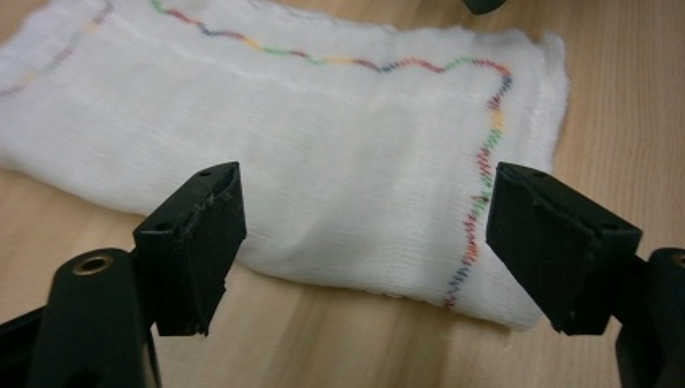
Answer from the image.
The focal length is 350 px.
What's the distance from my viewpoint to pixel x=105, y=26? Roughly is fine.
About 198 mm
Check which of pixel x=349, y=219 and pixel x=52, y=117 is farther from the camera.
Pixel x=52, y=117
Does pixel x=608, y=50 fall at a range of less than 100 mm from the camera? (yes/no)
No
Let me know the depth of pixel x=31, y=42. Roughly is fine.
About 195 mm
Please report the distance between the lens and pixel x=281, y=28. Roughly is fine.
About 187 mm
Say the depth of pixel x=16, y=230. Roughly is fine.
About 142 mm
